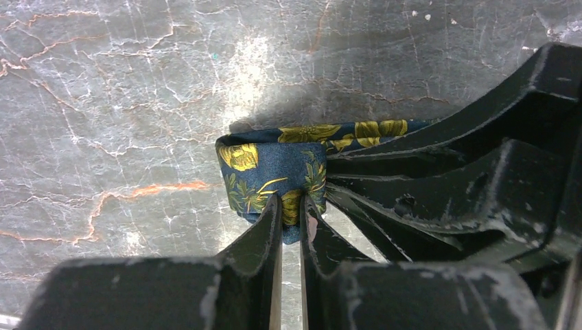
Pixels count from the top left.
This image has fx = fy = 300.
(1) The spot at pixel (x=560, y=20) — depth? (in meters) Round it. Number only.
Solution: 0.15
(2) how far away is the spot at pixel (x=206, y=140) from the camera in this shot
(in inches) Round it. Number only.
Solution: 7
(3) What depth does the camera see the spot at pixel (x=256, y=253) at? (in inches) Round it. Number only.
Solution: 3
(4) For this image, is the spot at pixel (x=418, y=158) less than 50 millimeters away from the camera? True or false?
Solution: False
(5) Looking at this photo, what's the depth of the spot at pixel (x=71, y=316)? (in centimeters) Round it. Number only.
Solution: 3
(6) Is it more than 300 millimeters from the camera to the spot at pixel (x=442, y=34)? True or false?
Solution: False
